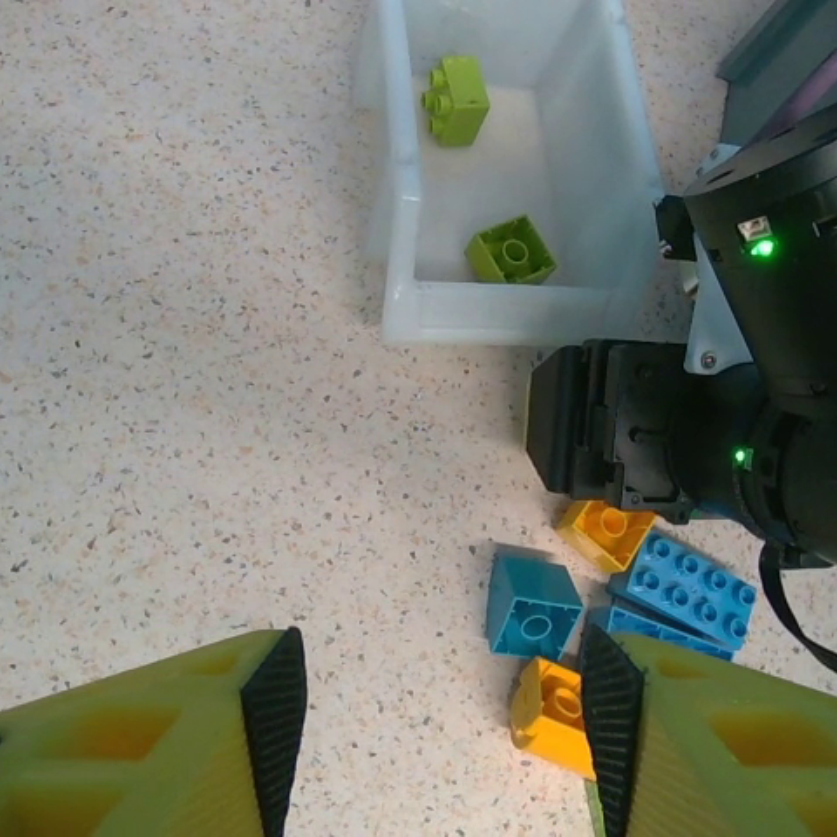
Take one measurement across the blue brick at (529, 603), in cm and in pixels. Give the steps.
Actual span ≈ 4.0 cm
Edge pixels: (489, 597), (582, 612)
Span in pixels = √((582 − 489)² + (612 − 597)²) = 94 px
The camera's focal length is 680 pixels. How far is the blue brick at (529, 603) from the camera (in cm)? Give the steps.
Distance from the camera = focal length × actual span ÷ span in pixels = 680 × 4.0 ÷ 94 = 28.9 cm
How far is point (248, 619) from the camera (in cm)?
27.5
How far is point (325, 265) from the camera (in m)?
0.329
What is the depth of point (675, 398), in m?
0.245
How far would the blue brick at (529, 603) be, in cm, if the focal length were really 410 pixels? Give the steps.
Distance from the camera = focal length × actual span ÷ span in pixels = 410 × 4.0 ÷ 94 = 17.4 cm
